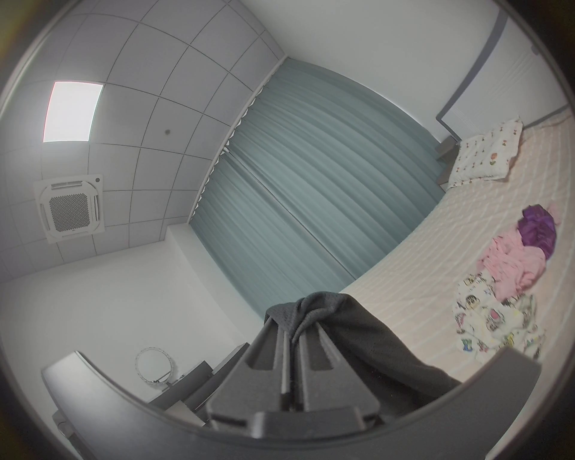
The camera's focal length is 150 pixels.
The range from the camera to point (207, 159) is 215.4 cm.
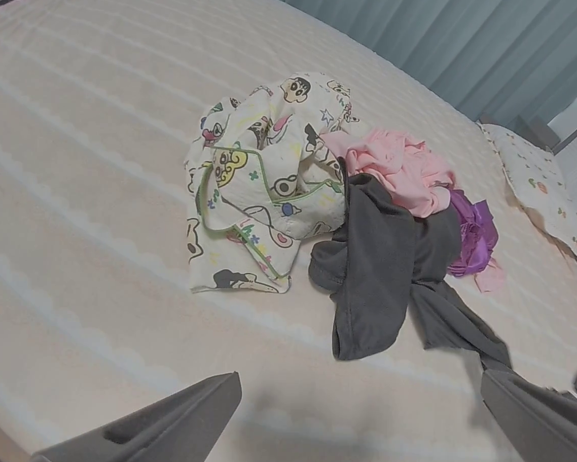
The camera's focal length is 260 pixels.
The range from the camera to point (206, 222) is 23.8 cm.
